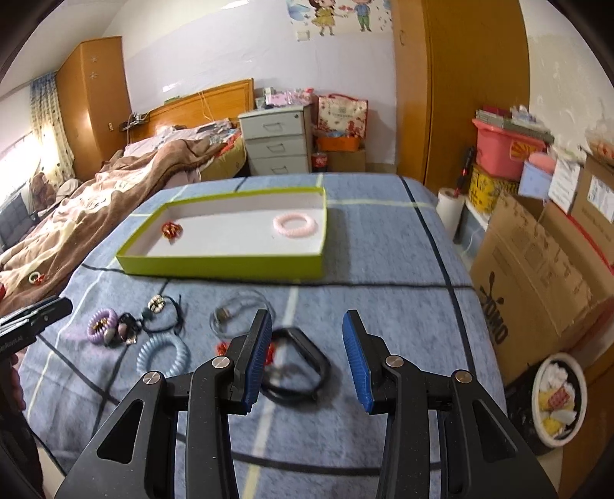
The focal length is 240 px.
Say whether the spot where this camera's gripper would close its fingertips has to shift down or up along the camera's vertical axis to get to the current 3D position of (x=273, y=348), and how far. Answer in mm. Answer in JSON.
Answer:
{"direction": "down", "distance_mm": 35}

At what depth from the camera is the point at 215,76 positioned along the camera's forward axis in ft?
4.561

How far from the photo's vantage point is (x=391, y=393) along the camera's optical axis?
0.065 m

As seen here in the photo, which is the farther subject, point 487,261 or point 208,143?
point 208,143

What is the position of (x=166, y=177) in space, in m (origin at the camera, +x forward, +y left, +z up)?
(0.748, 0.526, 0.307)

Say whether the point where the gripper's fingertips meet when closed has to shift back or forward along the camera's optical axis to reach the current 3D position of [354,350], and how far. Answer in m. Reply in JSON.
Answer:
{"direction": "back", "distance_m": 0.038}

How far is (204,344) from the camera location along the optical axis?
0.598 feet

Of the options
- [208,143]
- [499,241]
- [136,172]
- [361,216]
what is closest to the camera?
[361,216]

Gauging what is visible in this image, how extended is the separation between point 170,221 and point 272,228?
0.200 meters

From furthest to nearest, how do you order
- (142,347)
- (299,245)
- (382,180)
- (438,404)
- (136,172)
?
(136,172), (382,180), (299,245), (142,347), (438,404)

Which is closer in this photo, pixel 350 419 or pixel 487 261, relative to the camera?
pixel 350 419

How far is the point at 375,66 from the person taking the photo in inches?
47.44

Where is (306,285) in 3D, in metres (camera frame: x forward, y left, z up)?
(0.226, -0.001, -0.026)

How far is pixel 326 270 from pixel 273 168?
131.7 centimetres

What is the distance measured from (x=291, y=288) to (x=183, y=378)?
0.157m

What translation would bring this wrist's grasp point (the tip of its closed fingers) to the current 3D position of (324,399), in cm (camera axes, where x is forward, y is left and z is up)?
(1.3, -1.2, -6.1)

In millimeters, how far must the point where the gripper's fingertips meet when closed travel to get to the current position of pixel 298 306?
80

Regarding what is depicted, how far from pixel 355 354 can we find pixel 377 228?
0.724 feet

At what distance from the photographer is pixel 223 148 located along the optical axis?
1.226 metres

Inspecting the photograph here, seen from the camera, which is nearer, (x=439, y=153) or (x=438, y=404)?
(x=438, y=404)

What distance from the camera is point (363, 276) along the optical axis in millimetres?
226

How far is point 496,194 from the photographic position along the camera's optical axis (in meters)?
0.698

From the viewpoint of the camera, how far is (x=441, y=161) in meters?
0.863

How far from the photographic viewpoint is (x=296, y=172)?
4.621 ft

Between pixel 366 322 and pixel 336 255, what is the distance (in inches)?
3.60

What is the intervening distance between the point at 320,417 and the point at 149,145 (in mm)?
2116

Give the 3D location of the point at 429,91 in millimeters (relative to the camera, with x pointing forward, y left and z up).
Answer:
(685, -506, 680)
